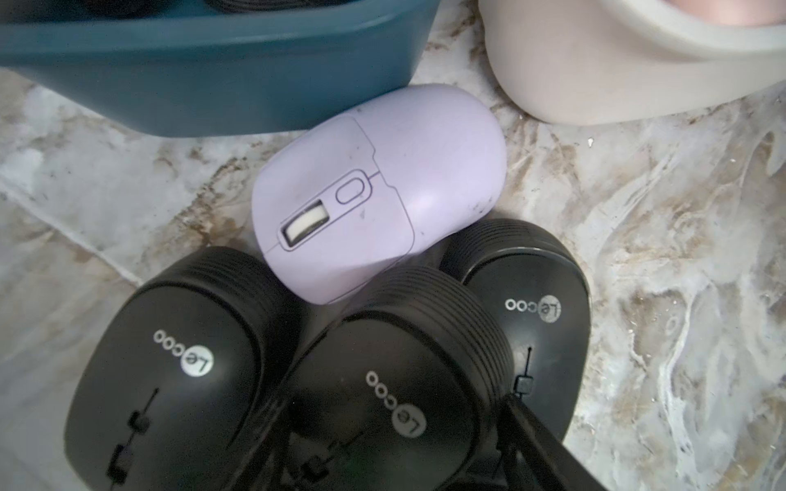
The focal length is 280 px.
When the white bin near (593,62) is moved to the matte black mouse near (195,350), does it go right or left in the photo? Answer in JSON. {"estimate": "left"}
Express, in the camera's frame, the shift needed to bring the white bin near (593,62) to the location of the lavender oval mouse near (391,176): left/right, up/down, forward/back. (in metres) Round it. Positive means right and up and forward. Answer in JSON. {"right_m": -0.06, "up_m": -0.03, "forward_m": 0.00}
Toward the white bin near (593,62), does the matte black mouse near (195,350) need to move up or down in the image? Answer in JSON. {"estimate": "up"}
